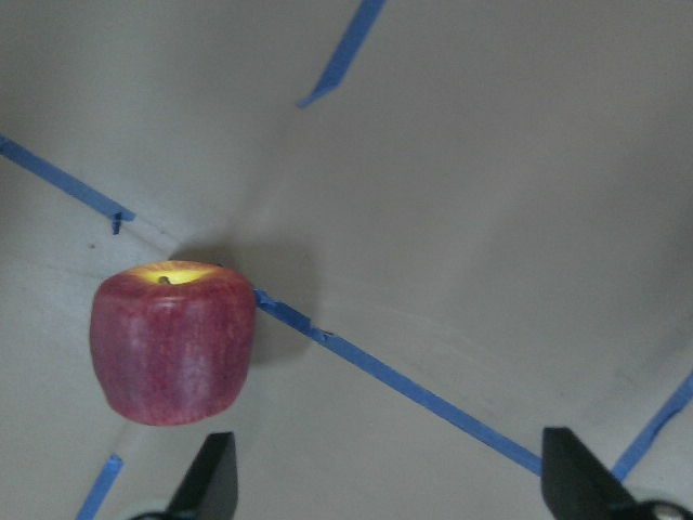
What is the two-direction offset between the gripper axis and the dark maroon apple near (171, 329)? Answer in centimetres. No need to be exact. Leave out the unit. Count right and down as positive.

[-9, -2]

Find the distance between the dark maroon apple near (171, 329) and the camera. Answer in centimetres. No need to be exact. Leave out the unit.

22

